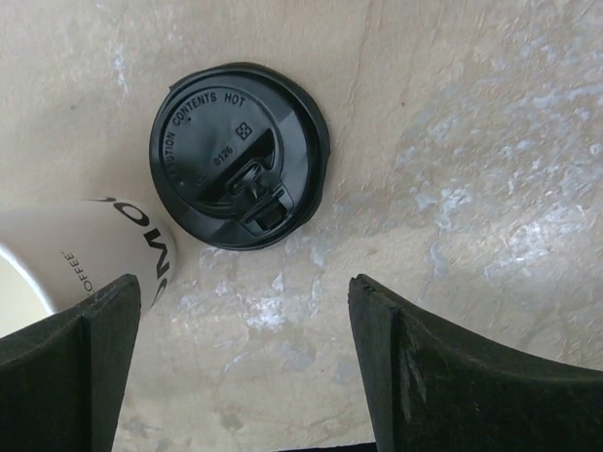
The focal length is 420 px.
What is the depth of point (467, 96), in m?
0.179
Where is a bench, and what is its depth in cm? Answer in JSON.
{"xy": [509, 195], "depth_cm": 18.5}
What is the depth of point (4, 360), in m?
0.075
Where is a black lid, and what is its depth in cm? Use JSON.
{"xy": [239, 156], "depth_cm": 19.8}
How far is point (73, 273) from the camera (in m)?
0.143
